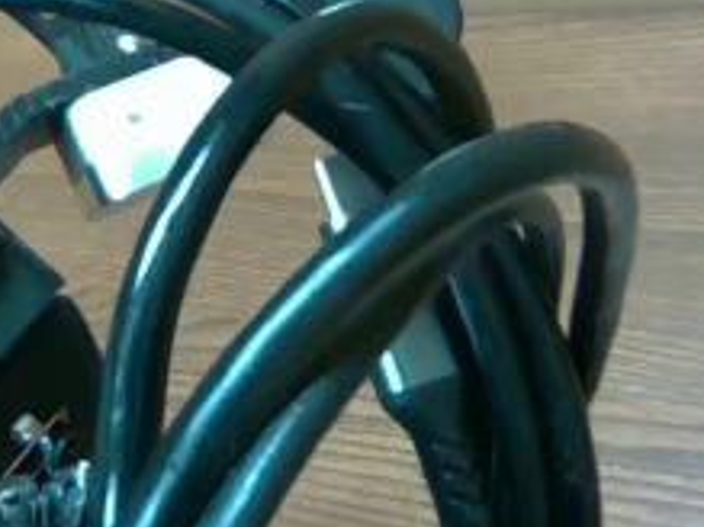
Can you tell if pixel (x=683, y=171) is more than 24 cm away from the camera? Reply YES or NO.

YES

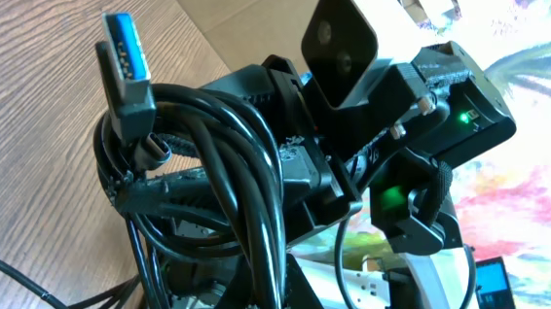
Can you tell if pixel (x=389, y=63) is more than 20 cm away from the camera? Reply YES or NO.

NO

